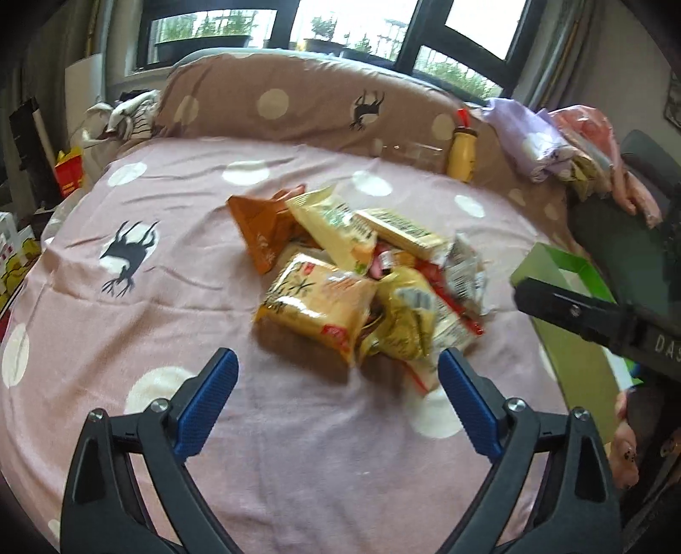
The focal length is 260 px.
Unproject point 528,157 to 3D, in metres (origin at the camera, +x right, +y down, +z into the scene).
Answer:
(0.484, -0.316, 0.494)

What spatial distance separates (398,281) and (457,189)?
404 mm

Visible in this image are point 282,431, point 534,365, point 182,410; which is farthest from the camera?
point 534,365

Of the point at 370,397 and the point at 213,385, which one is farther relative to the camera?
the point at 370,397

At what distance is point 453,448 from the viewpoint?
153 millimetres

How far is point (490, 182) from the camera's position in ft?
1.950

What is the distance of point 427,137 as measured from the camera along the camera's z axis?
528mm

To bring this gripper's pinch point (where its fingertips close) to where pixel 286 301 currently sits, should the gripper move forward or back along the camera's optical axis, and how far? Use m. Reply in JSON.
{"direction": "forward", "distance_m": 0.055}

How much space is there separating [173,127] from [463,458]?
27.11 inches

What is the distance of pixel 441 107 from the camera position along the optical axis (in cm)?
50.2

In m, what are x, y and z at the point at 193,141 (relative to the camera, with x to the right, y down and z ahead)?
(-0.278, -0.259, 0.384)

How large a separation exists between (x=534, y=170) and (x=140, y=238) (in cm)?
81.2

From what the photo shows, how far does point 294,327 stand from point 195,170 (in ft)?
0.953

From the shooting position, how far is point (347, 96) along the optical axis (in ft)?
1.514

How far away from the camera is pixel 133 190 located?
10.05 inches

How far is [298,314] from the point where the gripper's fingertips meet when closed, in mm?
60

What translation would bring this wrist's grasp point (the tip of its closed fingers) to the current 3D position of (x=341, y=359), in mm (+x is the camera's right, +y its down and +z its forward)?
(0, 26, 62)

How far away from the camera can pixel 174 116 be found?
15.28 inches

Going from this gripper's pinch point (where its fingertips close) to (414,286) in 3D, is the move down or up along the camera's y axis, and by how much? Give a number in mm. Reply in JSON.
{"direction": "up", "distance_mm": 29}

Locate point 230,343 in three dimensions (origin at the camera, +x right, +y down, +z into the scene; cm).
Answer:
(-8.3, 4.8, 17.8)

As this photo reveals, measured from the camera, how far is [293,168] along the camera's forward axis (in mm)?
366

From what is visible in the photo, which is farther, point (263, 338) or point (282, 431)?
point (263, 338)

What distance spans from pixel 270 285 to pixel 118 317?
0.141 meters

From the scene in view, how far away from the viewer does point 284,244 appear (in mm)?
246

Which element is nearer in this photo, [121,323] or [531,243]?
[121,323]

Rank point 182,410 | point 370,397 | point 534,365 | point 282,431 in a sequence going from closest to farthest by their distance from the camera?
point 182,410 → point 282,431 → point 370,397 → point 534,365

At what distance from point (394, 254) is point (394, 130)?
1.320 feet
